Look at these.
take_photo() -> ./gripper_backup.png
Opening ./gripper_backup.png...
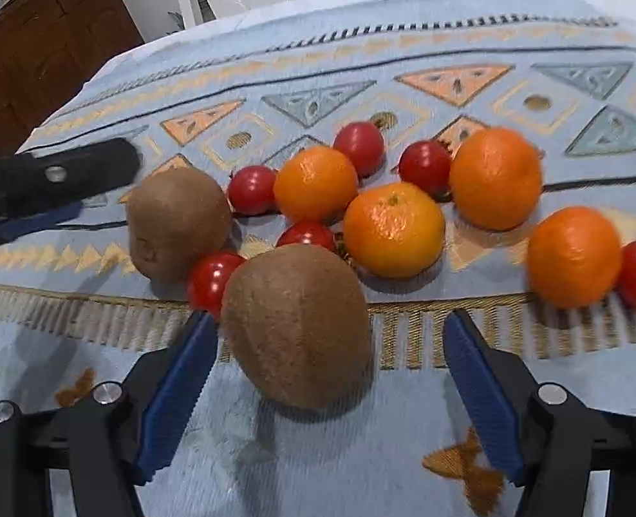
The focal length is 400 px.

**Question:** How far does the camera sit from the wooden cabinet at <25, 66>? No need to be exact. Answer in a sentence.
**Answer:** The distance from the camera to the wooden cabinet at <25, 66> is 0.99 m.

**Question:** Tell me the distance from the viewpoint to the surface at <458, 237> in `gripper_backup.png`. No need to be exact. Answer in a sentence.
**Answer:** From where the picture was taken, the surface at <458, 237> in `gripper_backup.png` is about 0.18 m away.

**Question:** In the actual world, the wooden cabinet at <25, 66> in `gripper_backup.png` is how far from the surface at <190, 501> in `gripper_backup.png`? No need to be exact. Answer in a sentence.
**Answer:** In the real scene, the wooden cabinet at <25, 66> in `gripper_backup.png` and the surface at <190, 501> in `gripper_backup.png` are separated by 1.50 m, point to point.

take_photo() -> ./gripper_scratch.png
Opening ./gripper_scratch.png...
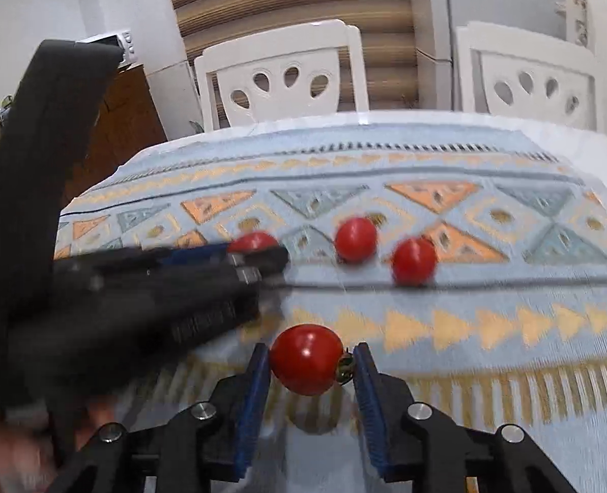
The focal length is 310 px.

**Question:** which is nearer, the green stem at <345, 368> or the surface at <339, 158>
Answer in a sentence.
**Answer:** From the camera's viewpoint, the closer of the green stem at <345, 368> and the surface at <339, 158> is the green stem at <345, 368>.

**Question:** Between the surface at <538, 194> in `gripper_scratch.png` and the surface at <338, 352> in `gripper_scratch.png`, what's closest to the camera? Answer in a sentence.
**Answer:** Between the surface at <538, 194> in `gripper_scratch.png` and the surface at <338, 352> in `gripper_scratch.png`, the one closer to the camera is the surface at <338, 352> in `gripper_scratch.png`.

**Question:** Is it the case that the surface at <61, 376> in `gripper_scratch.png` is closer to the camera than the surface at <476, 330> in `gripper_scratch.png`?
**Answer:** Yep.

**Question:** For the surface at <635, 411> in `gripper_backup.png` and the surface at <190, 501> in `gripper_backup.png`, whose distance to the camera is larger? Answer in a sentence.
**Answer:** Looking at the surface at <635, 411> in `gripper_backup.png` and the surface at <190, 501> in `gripper_backup.png`, the one further back is the surface at <190, 501> in `gripper_backup.png`.

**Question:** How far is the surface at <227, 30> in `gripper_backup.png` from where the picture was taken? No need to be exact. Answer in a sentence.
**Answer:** The surface at <227, 30> in `gripper_backup.png` is at a depth of 0.45 m.

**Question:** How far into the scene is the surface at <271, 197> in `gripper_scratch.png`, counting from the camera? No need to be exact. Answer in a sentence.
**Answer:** The distance from the camera to the surface at <271, 197> in `gripper_scratch.png` is 0.28 m.

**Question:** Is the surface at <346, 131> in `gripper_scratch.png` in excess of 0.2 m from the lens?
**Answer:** Yep.

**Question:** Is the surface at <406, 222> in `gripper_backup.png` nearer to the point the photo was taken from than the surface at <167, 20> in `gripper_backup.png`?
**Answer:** Yep.

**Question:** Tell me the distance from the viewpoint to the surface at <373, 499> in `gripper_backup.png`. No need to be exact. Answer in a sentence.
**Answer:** In camera coordinates, the surface at <373, 499> in `gripper_backup.png` has a depth of 0.13 m.

